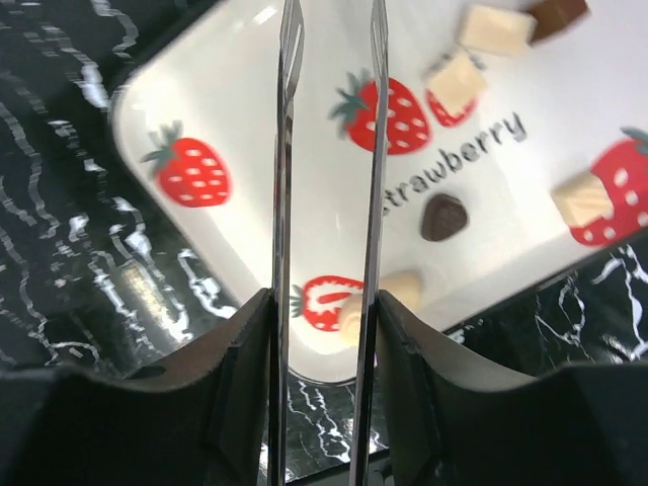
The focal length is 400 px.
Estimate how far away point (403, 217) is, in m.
0.273
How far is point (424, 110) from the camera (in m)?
0.251
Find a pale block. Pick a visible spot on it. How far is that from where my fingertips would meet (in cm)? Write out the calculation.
Where the fingertips would meet: pixel (323, 299), depth ≈ 14.9 cm
Pale block: pixel (581, 199), depth ≈ 24.9 cm
Forward = object depth - fingertip depth = 24.9 - 14.9 = 10.0 cm
Right of the fingertips ≈ 16.2 cm
Down from the fingertips ≈ -4.9 cm
Total distance = √(forward² + right² + down²) = √(10.0² + 16.2² + (-4.9)²) = 19.7 cm
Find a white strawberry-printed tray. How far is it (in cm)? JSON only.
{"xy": [561, 110], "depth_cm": 24.4}
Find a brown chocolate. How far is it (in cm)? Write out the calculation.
Position in the image: (443, 217)
Edges: (424, 213), (464, 226)
Apparent size = √((464 - 424)² + (226 - 213)²) = 42 px
True size ≈ 2.8 cm
Depth = focal length · true size / apparent size = 400 · 2.8 / 42 = 26.7 cm
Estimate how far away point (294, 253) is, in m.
0.287
